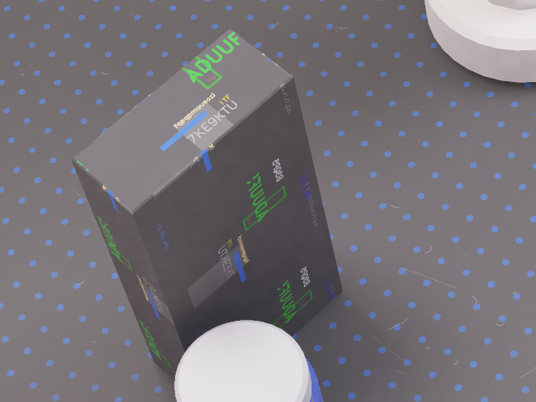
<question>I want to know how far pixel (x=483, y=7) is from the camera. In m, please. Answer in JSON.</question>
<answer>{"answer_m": 1.010}</answer>
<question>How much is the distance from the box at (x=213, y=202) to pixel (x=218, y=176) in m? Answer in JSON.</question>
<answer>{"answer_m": 0.014}</answer>
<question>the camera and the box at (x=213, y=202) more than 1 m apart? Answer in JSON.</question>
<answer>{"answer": false}</answer>
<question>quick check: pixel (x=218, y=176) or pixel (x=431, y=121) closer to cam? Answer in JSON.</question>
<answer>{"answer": "pixel (x=218, y=176)"}</answer>
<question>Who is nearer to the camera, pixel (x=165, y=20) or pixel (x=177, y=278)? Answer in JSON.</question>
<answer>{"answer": "pixel (x=177, y=278)"}</answer>
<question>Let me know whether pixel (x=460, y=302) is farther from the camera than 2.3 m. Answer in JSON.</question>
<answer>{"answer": false}</answer>
